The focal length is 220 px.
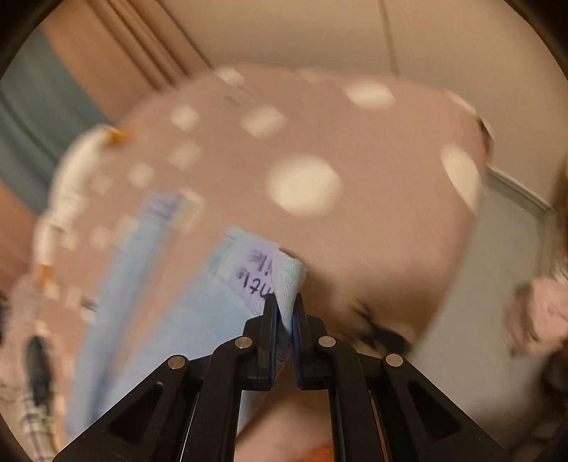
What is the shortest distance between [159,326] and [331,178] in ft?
0.785

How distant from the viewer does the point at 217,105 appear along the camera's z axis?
475 mm

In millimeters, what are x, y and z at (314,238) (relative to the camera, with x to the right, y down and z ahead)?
(26, -5, 182)

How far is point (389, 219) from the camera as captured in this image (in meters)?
0.165

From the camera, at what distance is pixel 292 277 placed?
4.96 inches

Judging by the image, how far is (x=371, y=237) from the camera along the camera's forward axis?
16.4cm

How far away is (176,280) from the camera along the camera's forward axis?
0.223 m

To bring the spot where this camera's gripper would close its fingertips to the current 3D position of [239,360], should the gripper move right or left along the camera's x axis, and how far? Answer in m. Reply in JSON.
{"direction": "left", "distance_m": 0.017}

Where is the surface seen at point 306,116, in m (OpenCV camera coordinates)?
(0.034, -0.185, 0.278)

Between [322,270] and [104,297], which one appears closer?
[322,270]

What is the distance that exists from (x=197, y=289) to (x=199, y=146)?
0.304 m

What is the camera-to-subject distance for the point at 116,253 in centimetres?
33.5

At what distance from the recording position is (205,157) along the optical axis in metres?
0.340

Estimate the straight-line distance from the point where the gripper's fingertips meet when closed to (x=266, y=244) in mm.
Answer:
77

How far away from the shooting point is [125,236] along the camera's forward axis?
347 millimetres

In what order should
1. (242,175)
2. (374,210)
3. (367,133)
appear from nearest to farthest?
1. (374,210)
2. (367,133)
3. (242,175)

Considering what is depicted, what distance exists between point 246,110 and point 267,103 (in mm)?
46

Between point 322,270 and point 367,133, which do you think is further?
point 367,133

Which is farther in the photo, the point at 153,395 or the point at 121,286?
the point at 121,286

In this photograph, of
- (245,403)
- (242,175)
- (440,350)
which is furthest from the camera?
(242,175)

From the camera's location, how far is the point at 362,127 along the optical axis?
0.224 metres

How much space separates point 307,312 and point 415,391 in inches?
4.27

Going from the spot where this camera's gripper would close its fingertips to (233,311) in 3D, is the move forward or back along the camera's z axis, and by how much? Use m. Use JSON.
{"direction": "forward", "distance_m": 0.048}

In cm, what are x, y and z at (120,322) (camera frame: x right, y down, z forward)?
(-23.3, 11.1, 23.7)

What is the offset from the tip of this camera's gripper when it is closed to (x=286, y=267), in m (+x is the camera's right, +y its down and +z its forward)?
(0.001, -0.023, 0.001)

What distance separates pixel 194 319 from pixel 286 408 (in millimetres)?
116

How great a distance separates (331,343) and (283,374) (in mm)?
85
